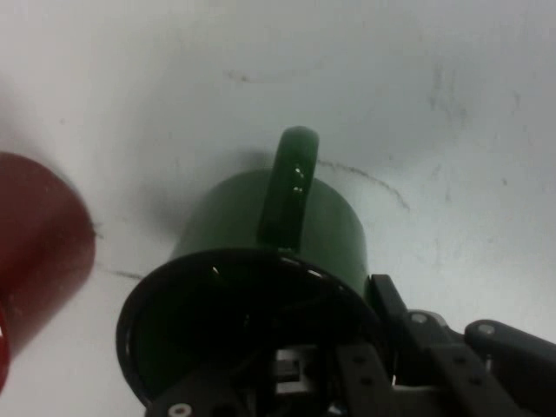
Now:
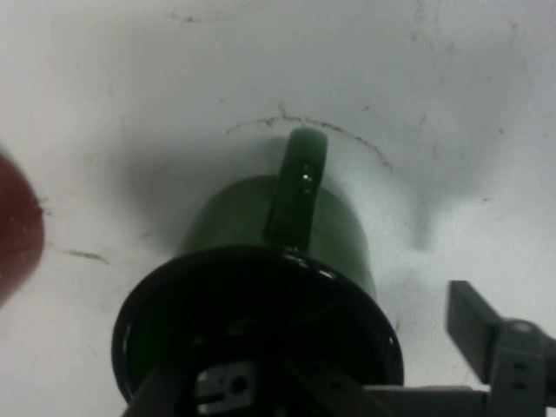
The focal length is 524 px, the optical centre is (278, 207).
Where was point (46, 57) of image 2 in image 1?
[115, 102]
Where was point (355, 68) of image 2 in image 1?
[382, 122]
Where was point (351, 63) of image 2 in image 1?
[378, 119]
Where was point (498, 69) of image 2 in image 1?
[504, 129]
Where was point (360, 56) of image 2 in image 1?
[386, 113]
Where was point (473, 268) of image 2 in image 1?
[478, 302]
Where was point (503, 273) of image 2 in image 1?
[505, 307]
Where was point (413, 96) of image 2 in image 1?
[431, 149]
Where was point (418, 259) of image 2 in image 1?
[429, 292]
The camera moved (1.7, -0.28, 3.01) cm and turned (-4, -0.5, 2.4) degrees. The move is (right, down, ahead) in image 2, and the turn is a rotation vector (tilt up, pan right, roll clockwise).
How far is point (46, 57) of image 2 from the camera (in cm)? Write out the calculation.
Same point in image 1: (115, 102)
Lens distortion: small
With the camera's turn undone = (115, 102) rotated by (4, 0.5, -2.4) degrees = (112, 71)
Shift in x = 112 - 46 = 66 px
Pixels from centre = 112 - 278 = -166 px
Depth = (focal length · move right - pixels from centre · move ahead) / shift = (524 · 1.7 - (-166) · 3.01) / 66 = (890.8 - (-499.66)) / 66 = 1390.46 / 66 = 21.1 cm
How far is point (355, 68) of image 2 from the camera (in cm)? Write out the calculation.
Same point in image 1: (382, 122)
Lens distortion: small
With the camera's turn undone = (382, 122) rotated by (4, 0.5, -2.4) degrees = (384, 79)
Shift in x = 384 - 355 = 29 px
Pixels from centre = 384 - 278 = 106 px
Depth = (focal length · move right - pixels from centre · move ahead) / shift = (524 · 1.7 - 106 · 3.01) / 29 = (890.8 - 319.06) / 29 = 571.74 / 29 = 19.7 cm
